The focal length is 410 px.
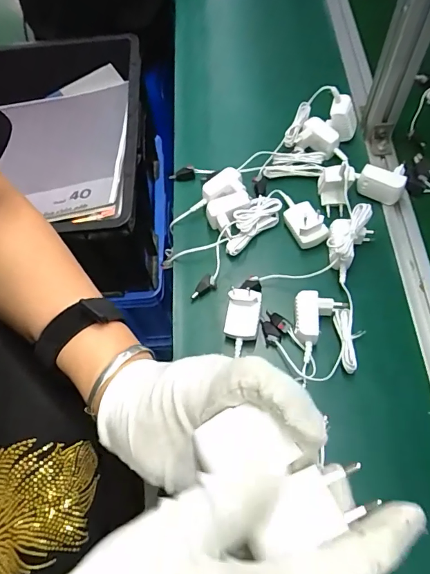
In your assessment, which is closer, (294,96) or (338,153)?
(338,153)

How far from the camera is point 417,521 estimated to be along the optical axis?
0.171 meters

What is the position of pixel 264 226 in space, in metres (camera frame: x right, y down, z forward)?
(0.069, -0.085, 0.571)

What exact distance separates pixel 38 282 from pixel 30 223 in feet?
0.176

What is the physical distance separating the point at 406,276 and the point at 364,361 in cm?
12.6

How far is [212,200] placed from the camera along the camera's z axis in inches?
22.20

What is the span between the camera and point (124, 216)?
0.545 meters

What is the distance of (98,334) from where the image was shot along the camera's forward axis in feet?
0.919

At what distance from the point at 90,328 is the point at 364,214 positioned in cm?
38.2

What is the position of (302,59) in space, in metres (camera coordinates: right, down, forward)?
(0.203, -0.529, 0.949)

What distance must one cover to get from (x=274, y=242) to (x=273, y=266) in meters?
0.049

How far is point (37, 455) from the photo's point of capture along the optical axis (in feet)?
0.680

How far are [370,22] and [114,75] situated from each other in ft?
2.985

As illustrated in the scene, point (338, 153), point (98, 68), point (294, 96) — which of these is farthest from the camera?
point (294, 96)

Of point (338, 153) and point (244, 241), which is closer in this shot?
point (244, 241)

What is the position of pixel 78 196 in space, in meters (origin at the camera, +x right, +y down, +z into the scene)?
(-0.201, -0.134, 0.600)

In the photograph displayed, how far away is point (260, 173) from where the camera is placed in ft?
1.982

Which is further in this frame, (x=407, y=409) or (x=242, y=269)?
(x=242, y=269)

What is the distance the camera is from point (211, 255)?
1.837ft

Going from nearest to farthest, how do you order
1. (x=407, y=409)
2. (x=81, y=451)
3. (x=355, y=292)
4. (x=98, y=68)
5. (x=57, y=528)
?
1. (x=57, y=528)
2. (x=81, y=451)
3. (x=407, y=409)
4. (x=355, y=292)
5. (x=98, y=68)

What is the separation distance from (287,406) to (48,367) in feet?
0.583

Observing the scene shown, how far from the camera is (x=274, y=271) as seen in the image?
0.531 m

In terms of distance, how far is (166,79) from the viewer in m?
1.169
